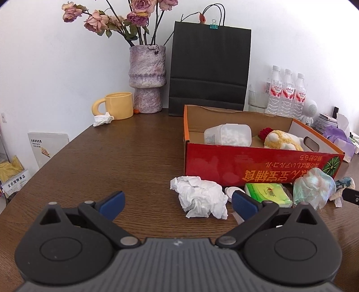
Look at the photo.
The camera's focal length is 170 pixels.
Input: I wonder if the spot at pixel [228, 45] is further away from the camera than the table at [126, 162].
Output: yes
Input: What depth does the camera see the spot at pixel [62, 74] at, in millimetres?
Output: approximately 617 millimetres
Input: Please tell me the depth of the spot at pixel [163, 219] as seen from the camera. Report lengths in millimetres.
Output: approximately 199 millimetres
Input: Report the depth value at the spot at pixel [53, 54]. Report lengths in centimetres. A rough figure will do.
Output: approximately 56 centimetres
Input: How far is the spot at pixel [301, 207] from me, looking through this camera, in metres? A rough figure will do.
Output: approximately 0.07 metres
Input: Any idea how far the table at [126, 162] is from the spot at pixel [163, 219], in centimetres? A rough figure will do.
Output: approximately 15 centimetres
